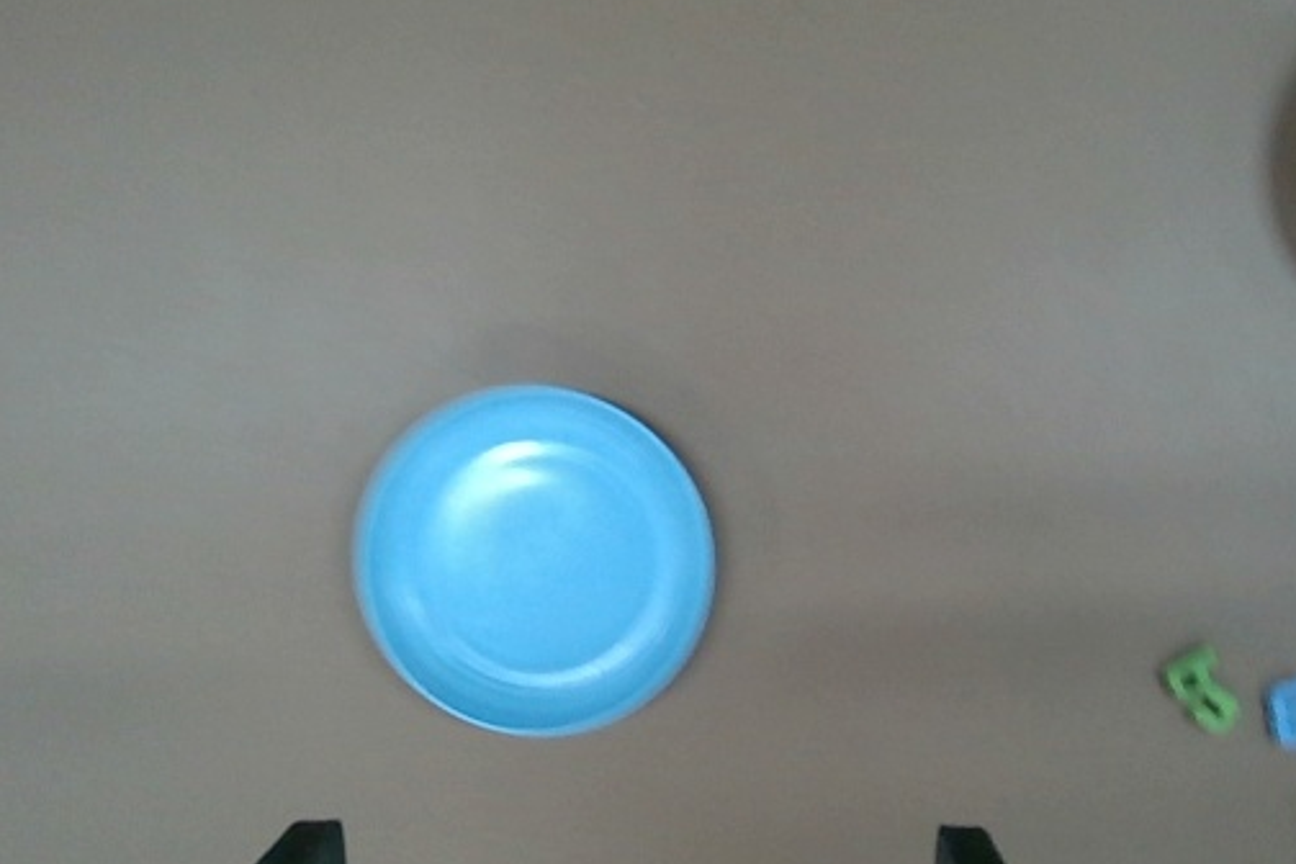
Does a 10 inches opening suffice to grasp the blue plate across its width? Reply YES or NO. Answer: YES
